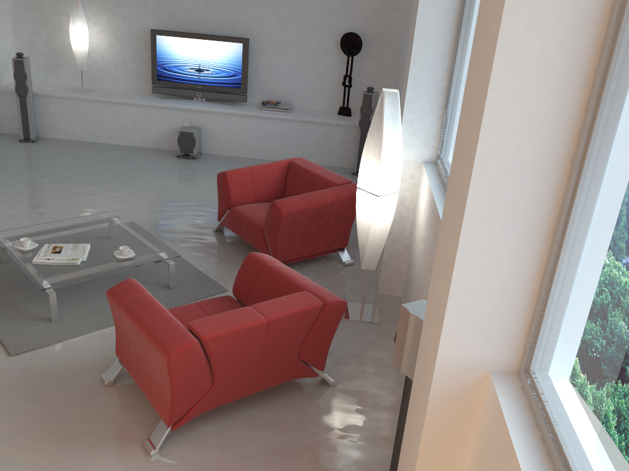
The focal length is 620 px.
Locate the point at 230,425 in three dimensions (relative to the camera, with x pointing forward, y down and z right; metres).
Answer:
(3.64, 1.12, -0.49)

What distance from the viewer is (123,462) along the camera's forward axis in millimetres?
3307

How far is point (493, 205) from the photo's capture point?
2.02 m

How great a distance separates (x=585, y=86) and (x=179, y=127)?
742 centimetres

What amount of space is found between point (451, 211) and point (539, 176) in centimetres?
38

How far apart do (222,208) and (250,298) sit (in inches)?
80.3

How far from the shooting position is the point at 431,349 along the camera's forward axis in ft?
7.85

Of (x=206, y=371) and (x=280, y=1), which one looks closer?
(x=206, y=371)

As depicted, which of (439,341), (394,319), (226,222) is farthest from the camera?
(226,222)

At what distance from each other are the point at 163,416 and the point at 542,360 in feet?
7.03

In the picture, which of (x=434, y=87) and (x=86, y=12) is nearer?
(x=434, y=87)

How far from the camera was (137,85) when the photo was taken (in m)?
9.11

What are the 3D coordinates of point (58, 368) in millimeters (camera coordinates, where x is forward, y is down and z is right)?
(4014, 860, -1655)

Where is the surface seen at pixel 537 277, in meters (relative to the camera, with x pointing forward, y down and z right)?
(2.10, 0.14, 0.76)

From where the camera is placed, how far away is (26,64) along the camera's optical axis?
8242mm

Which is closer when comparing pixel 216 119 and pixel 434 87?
pixel 434 87

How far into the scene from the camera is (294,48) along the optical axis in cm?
874

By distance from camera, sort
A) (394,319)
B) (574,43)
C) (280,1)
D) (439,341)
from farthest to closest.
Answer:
(280,1)
(394,319)
(439,341)
(574,43)

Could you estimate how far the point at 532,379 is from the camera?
2.13 meters

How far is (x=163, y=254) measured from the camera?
501 centimetres

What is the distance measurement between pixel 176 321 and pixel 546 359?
197 cm

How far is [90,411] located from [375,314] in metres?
2.28

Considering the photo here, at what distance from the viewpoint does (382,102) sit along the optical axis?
4283 millimetres
